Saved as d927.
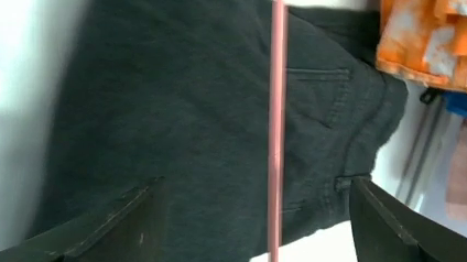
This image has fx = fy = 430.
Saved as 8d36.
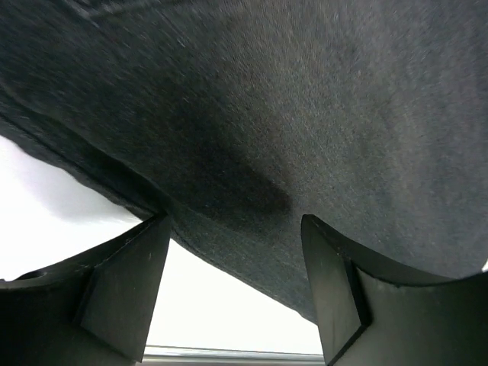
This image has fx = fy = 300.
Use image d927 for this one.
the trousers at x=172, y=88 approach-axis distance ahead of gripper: 5.6 cm
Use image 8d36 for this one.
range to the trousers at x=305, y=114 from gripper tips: 6.2 cm
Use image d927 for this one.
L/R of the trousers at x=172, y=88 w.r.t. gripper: Left
